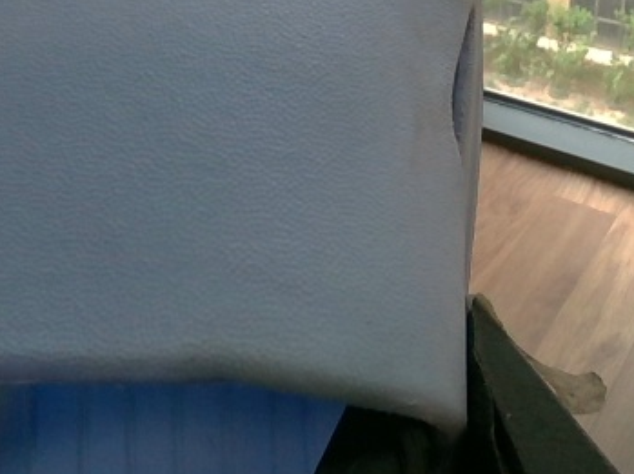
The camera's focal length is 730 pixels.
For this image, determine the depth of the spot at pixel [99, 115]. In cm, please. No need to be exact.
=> About 7 centimeters
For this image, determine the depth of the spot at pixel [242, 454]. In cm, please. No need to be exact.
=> About 13 centimeters
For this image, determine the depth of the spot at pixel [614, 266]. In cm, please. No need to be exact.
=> About 99 centimeters
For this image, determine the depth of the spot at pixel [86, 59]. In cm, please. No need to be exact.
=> About 8 centimeters
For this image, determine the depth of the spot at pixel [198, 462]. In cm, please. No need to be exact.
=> About 12 centimeters
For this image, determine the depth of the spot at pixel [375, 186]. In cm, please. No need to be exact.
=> About 7 centimeters
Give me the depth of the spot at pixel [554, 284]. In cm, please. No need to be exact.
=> About 98 centimeters
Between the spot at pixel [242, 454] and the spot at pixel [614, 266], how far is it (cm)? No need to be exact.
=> About 96 centimeters
